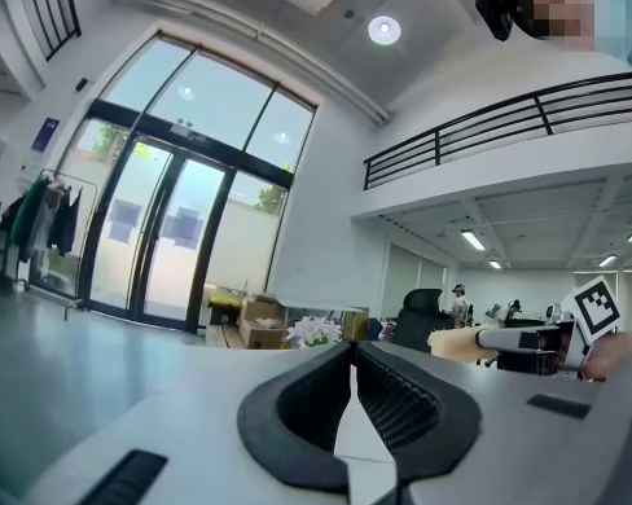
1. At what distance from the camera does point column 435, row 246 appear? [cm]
Maybe 486.9 centimetres.
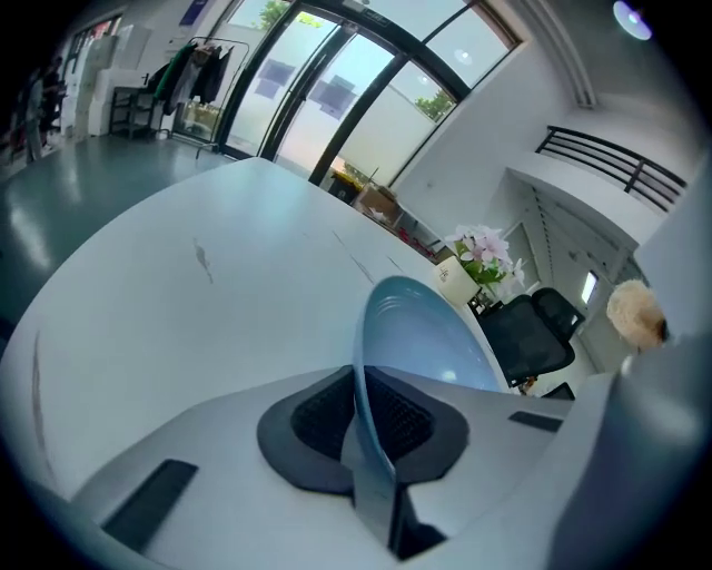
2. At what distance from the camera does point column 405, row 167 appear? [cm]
Maybe 206.6 centimetres.
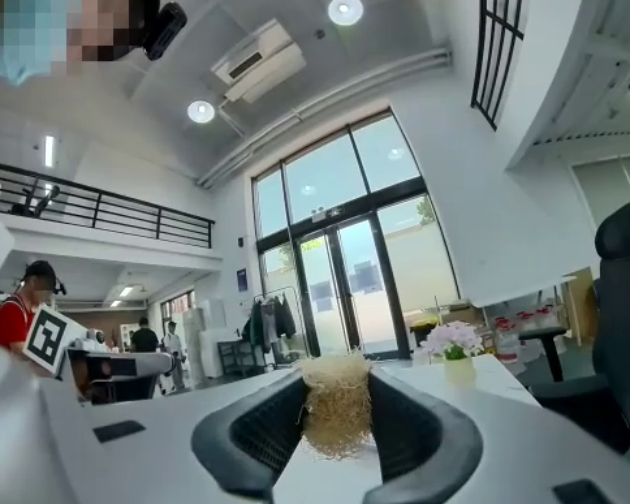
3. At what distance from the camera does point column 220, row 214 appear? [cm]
Maybe 470.5 centimetres.
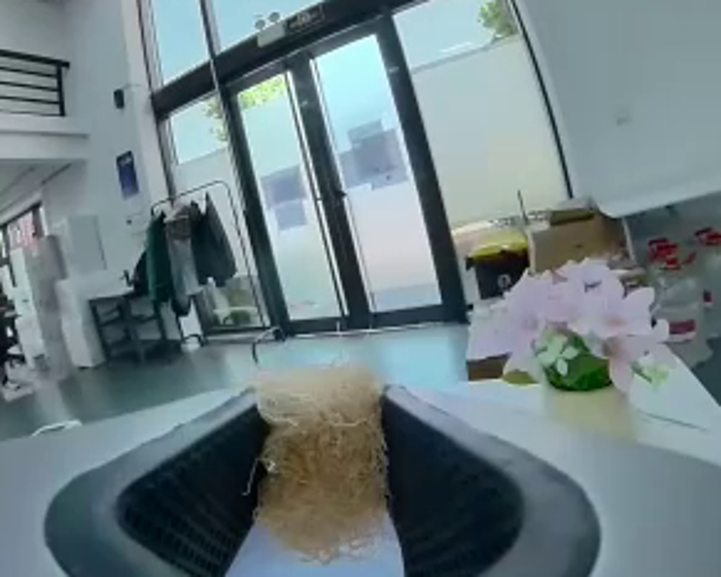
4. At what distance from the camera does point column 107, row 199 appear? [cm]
Maybe 339.5 centimetres.
